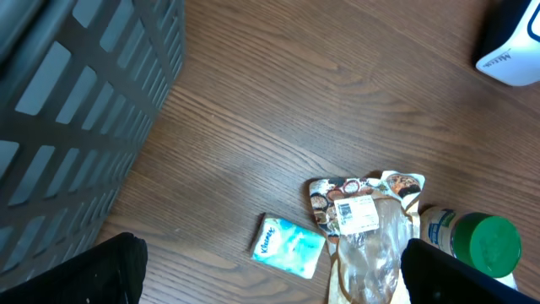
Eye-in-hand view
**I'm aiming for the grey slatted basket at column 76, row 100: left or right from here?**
Left

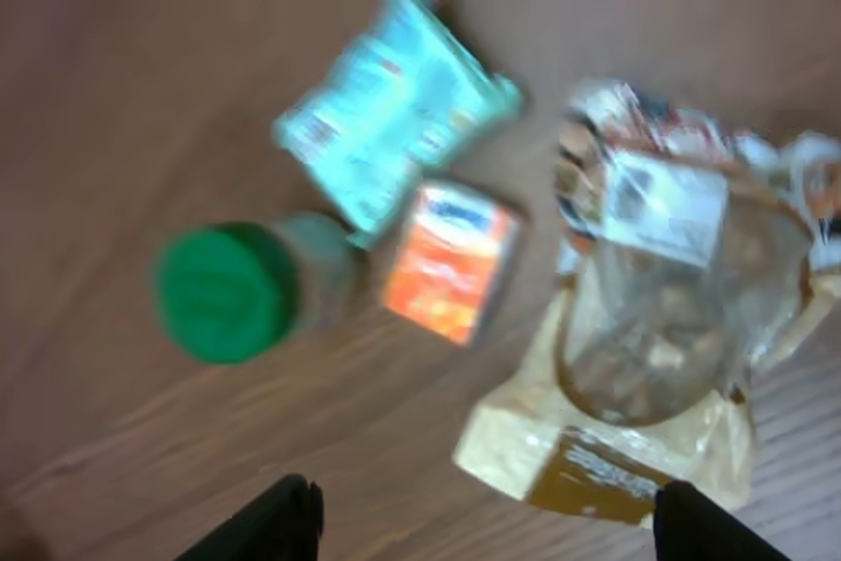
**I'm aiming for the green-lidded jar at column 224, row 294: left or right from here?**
Left

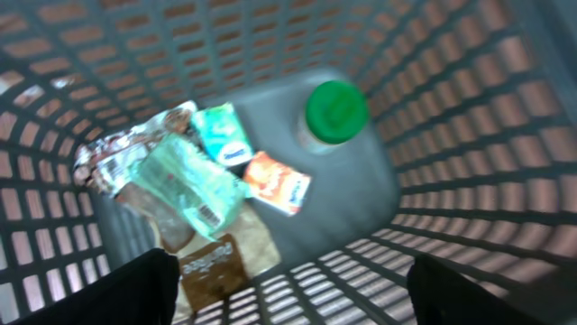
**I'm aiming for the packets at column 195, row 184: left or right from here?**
Left

